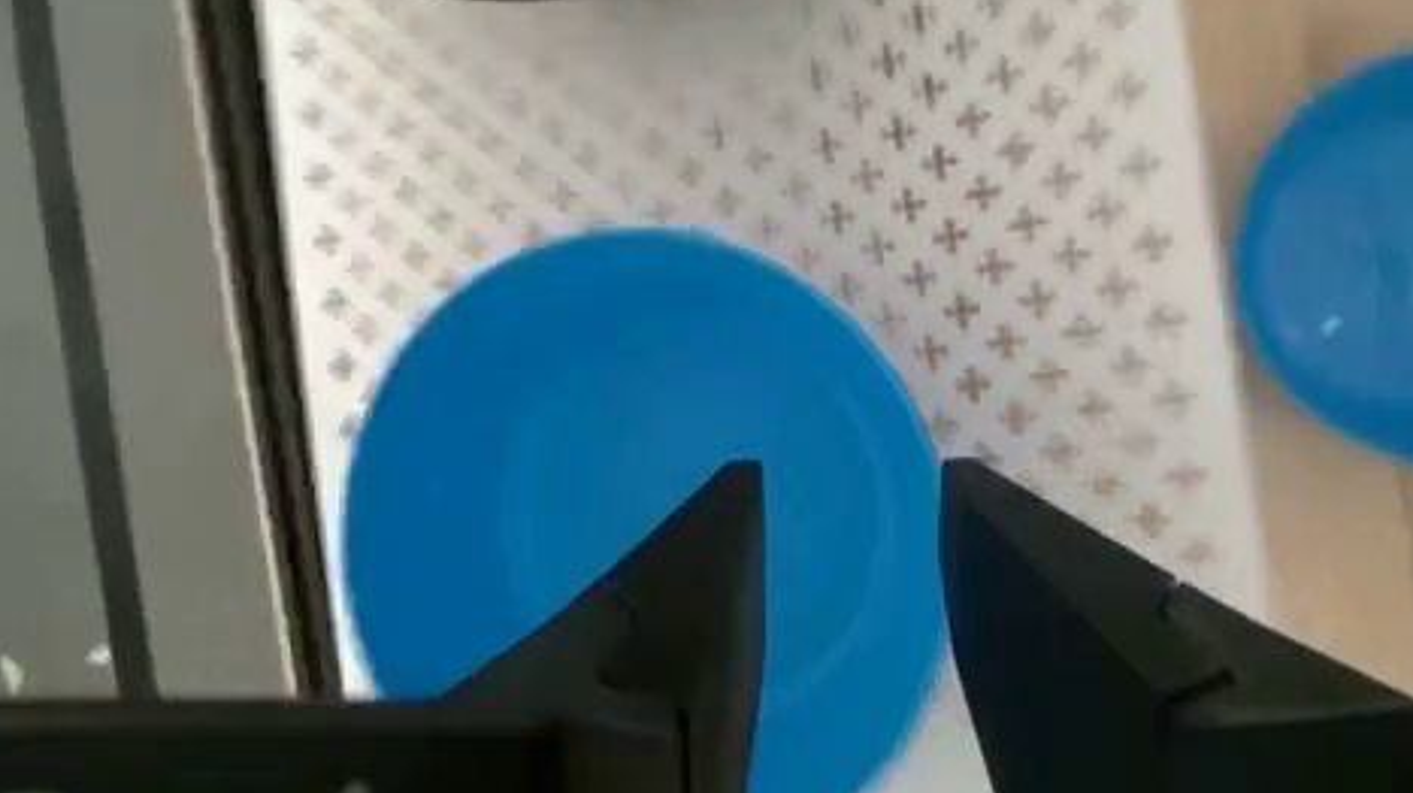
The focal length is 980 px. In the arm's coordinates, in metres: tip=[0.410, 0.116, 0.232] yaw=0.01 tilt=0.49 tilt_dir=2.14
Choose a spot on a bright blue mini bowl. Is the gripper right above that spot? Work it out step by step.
Bright blue mini bowl: pixel (612, 485)
Spot straight below the gripper: (955, 459)
Error right in the picture ≈ -0.079 m
Error up in the picture ≈ -0.007 m
Picture right, in the arm's axes = (cos(yaw), sin(yaw)) = (cos(0.01), sin(0.01)) = (1.000, 0.010)
Picture up, in the arm's axes = (-sin(yaw), cos(yaw)) = (-0.010, 1.000)
Move = error right * picture right + error up * picture up = -0.079 * (1.000, 0.010) + (-0.007) * (-0.010, 1.000) = (-0.079, -0.008) m
Target = tip + move = (0.410, 0.116) + (-0.079, -0.008) = (0.331, 0.108) m
Distance to move = sqrt((-0.079)^2 + (-0.008)^2) = 0.079 m
Lined up (within 0.02 m)? 0.079 >= 0.02, so no
